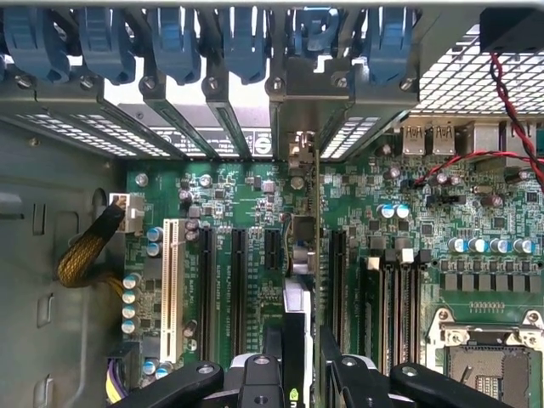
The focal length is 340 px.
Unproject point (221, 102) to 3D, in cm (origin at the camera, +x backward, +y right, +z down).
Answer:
(-11.1, -1.6, -3.5)

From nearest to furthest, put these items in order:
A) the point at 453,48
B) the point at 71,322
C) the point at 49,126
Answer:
the point at 453,48, the point at 49,126, the point at 71,322

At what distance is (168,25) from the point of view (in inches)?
3.55

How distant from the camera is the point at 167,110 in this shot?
0.119 m

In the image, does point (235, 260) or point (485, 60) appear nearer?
point (485, 60)

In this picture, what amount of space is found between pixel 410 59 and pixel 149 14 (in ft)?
0.260

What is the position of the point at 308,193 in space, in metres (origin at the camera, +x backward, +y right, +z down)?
(-0.213, 0.024, -0.009)

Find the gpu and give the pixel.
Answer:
(296, 297)

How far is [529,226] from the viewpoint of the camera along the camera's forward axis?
0.691 feet

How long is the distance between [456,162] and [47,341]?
24.6cm

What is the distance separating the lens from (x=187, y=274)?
212 millimetres

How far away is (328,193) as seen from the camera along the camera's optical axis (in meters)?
0.214

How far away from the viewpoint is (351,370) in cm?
10.3

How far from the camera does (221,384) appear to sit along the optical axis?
0.101 meters

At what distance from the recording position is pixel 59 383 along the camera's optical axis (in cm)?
16.5

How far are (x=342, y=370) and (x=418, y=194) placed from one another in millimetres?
143

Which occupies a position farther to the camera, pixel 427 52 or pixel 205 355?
pixel 205 355

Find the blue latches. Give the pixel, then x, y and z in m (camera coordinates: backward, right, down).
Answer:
(246, 38), at (-0.091, -0.007, -0.046)

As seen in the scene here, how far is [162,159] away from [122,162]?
0.085 feet
